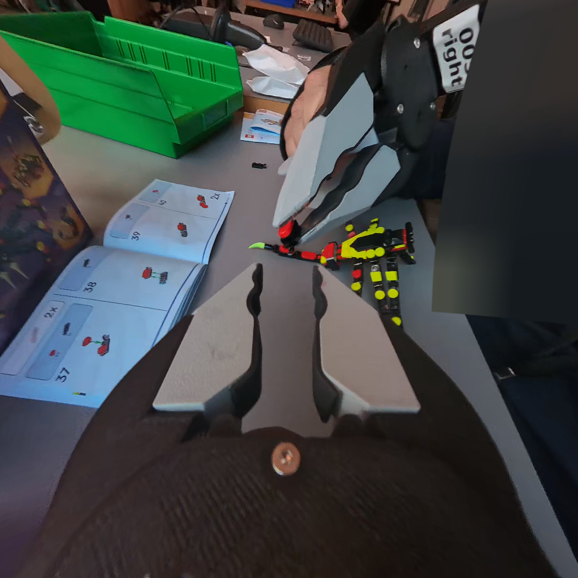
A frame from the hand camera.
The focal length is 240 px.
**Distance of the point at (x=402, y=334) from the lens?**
0.085m

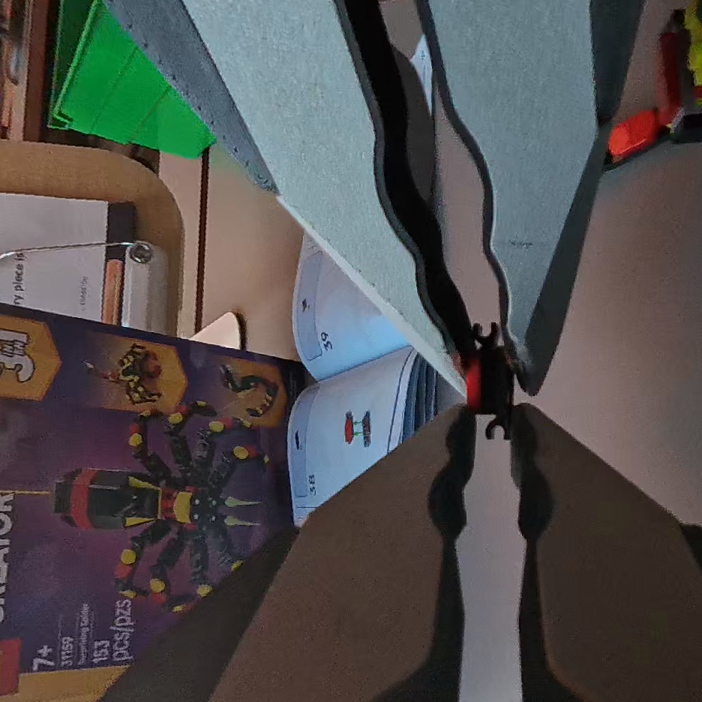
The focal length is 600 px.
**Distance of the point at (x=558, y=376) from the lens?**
0.180m

